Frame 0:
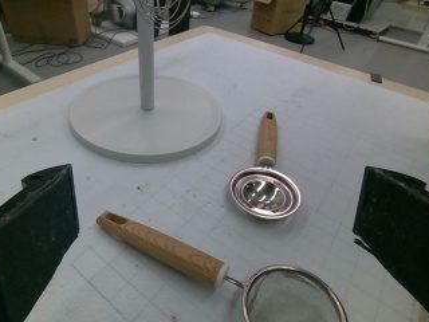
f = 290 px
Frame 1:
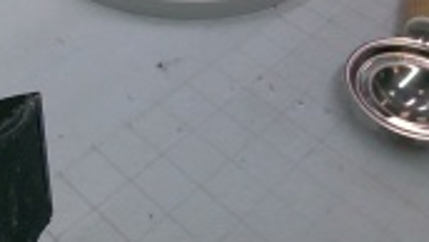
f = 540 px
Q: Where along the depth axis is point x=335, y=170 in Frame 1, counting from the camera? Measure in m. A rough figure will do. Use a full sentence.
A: Along the camera's viewing axis, point x=335, y=170 in Frame 1 is 0.25 meters out.
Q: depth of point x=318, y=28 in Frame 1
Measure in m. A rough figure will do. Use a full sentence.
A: By my estimate, point x=318, y=28 in Frame 1 is 0.31 meters from the camera.
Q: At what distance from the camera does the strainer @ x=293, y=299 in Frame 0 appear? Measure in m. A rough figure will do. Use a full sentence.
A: The z-distance from the camera to the strainer @ x=293, y=299 in Frame 0 is 0.24 meters.
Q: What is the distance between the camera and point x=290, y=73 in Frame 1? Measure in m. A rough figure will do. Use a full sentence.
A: Point x=290, y=73 in Frame 1 is at a depth of 0.29 meters.
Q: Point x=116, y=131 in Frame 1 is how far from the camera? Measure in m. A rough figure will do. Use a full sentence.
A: Measured from the camera, point x=116, y=131 in Frame 1 is 0.25 meters away.
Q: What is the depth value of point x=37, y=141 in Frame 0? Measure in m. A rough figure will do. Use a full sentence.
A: Relative to the camera, point x=37, y=141 in Frame 0 sits at a depth of 0.33 meters.
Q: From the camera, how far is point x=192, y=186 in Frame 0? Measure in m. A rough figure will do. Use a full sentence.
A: The camera is separated from point x=192, y=186 in Frame 0 by 0.32 meters.
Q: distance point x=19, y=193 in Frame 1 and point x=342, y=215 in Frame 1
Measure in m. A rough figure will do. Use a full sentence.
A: A string stretched from point x=19, y=193 in Frame 1 to point x=342, y=215 in Frame 1 would measure 0.17 meters.
